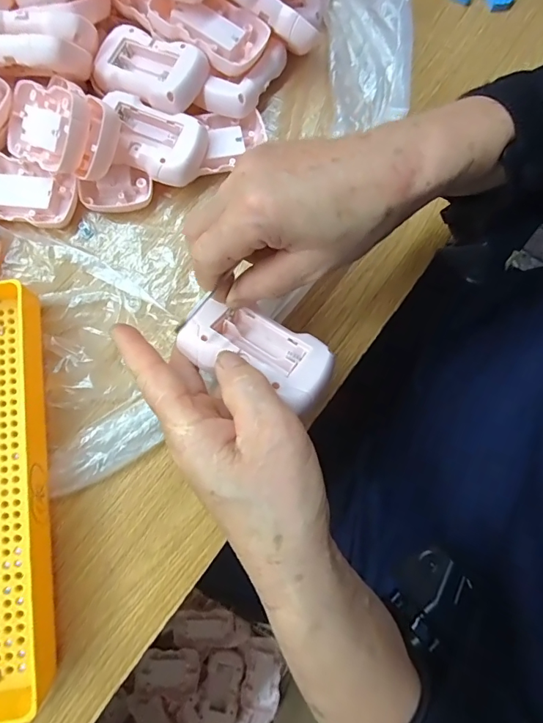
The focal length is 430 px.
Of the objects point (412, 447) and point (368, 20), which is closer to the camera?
point (368, 20)

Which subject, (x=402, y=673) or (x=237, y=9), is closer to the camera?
(x=402, y=673)

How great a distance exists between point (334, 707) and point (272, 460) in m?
0.102

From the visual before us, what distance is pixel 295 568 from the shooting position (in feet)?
0.617

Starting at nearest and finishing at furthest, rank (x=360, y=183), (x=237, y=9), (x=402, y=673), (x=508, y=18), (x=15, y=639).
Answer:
(x=360, y=183)
(x=402, y=673)
(x=15, y=639)
(x=237, y=9)
(x=508, y=18)

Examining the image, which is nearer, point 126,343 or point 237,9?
point 126,343

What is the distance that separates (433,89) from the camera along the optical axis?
0.356 meters

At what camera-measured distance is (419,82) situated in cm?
35.6

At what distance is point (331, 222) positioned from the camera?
0.189m

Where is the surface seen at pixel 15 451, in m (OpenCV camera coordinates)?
(-0.168, 0.056, 0.278)

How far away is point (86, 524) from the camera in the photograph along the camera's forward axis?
28.9 centimetres

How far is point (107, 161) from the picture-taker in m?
0.285

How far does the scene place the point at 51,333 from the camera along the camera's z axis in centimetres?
28.9

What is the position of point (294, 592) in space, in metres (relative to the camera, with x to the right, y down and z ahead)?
(0.009, 0.092, 0.189)

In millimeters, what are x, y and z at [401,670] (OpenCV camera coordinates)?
(56, 134, 212)

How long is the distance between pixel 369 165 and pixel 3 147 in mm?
292

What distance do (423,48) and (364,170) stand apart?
278 mm

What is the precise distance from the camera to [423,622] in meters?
0.235

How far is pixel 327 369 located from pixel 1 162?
0.292 meters

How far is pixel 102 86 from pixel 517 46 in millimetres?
371

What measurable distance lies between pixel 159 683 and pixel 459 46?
2.863ft

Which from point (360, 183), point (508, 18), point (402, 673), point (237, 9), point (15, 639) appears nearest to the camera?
point (360, 183)

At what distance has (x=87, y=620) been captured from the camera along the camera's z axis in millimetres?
284
